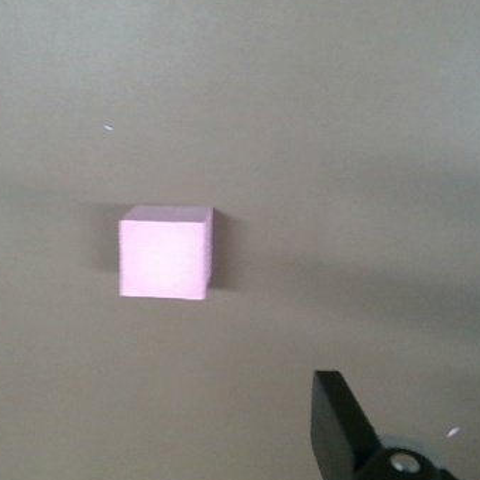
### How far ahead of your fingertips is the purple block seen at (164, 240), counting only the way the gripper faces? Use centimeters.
24.2 cm

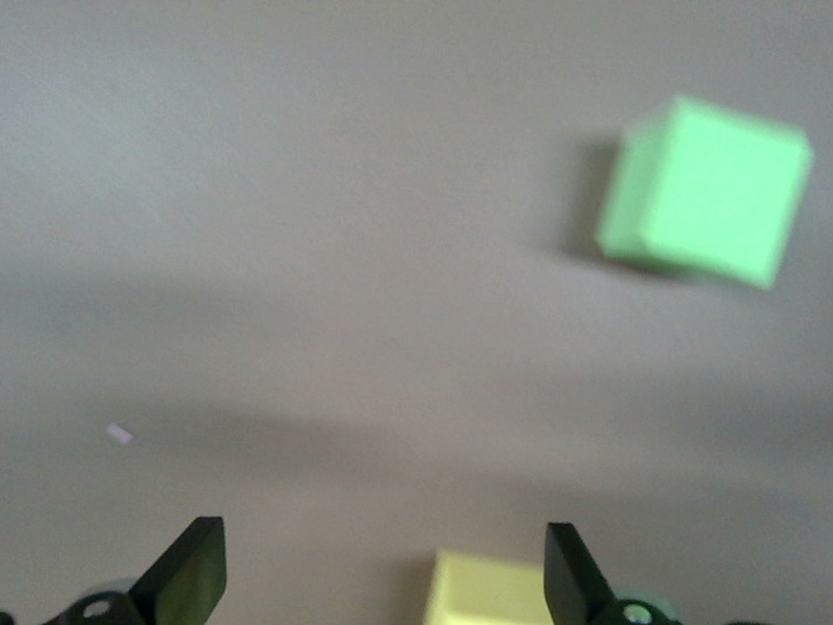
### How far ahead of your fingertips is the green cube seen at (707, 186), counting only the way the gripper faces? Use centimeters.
7.3 cm

